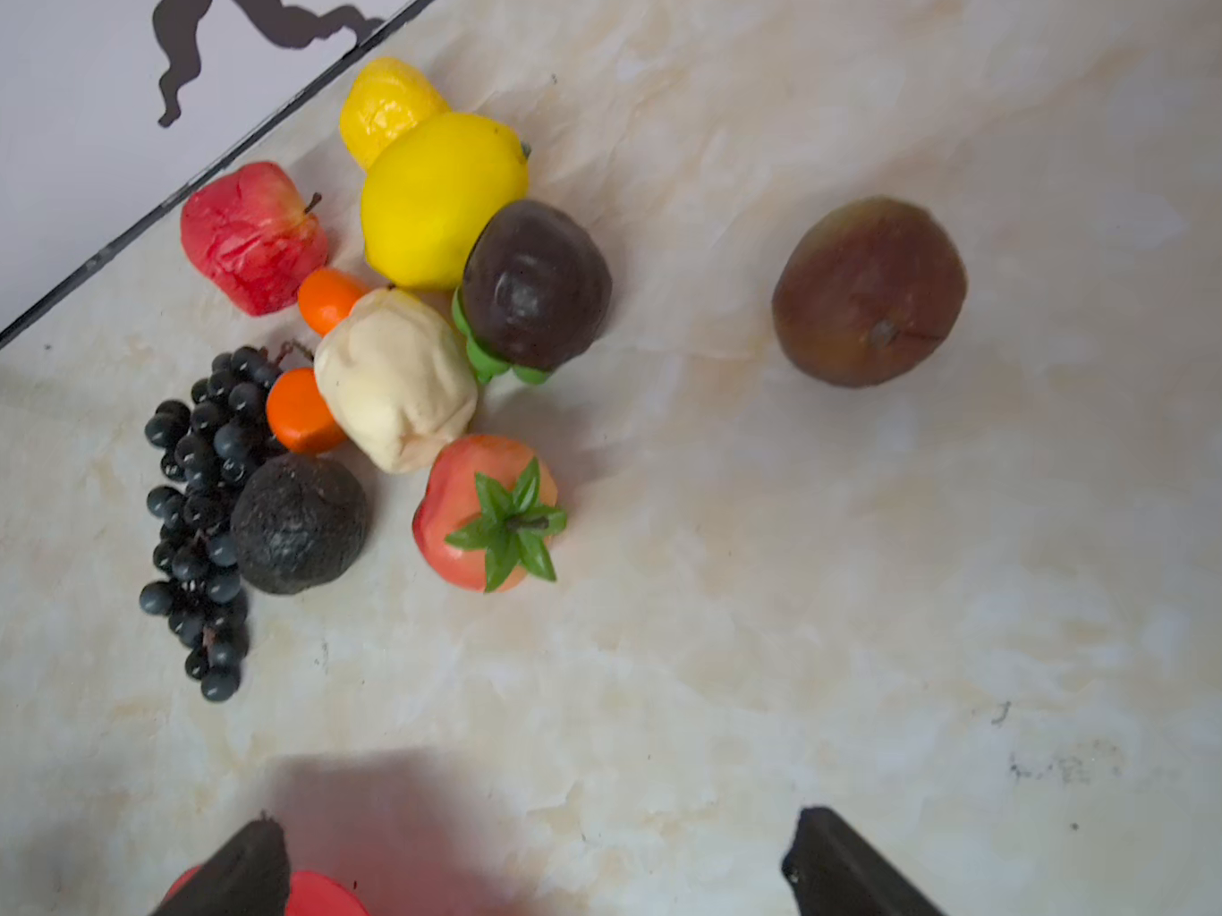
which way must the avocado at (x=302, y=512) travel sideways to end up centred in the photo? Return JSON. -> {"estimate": "right"}
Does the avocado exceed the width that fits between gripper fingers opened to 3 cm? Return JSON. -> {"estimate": true}
